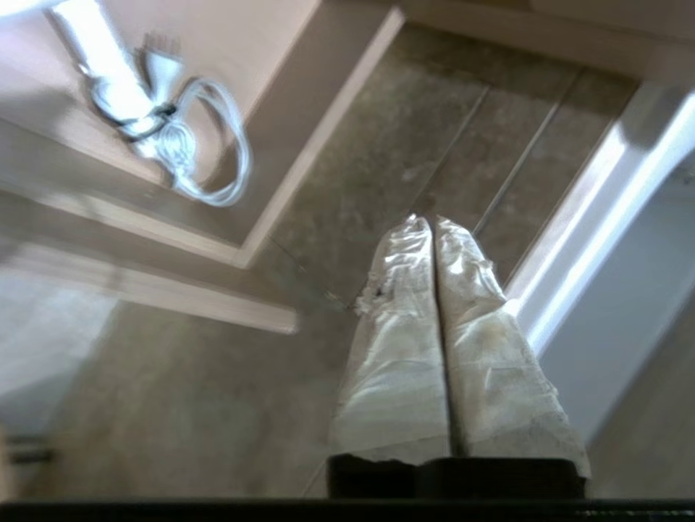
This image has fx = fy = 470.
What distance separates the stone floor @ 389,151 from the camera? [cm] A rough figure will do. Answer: ~57 cm.
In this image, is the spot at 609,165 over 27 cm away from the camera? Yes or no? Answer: Yes.
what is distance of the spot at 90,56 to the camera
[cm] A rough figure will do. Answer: ~44 cm.
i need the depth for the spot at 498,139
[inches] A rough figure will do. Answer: ~19 in.
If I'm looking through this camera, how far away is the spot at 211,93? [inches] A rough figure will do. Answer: ~21 in.
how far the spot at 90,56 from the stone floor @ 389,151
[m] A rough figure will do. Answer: ~0.31 m.
